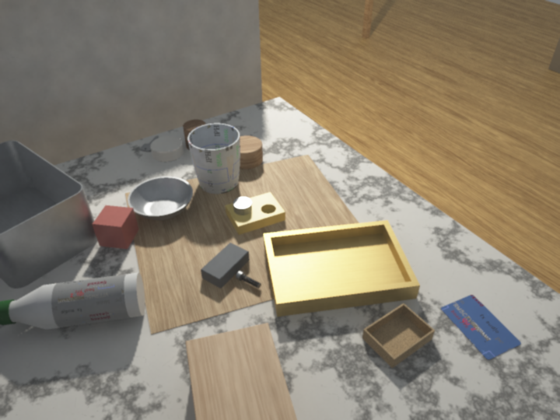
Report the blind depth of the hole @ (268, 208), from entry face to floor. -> 1.1 centimeters.
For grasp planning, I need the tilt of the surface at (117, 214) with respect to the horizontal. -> 0°.
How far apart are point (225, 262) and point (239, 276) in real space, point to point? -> 2.9 centimeters.
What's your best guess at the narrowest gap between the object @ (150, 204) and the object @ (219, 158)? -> 2.2 centimeters.
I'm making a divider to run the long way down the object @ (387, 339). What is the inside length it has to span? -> 6.4 centimeters.
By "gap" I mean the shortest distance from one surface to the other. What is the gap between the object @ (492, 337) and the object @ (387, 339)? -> 4.0 centimeters.
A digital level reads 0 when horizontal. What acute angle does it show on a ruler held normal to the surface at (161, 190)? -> 45°.
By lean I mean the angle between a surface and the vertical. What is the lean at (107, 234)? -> 0°.
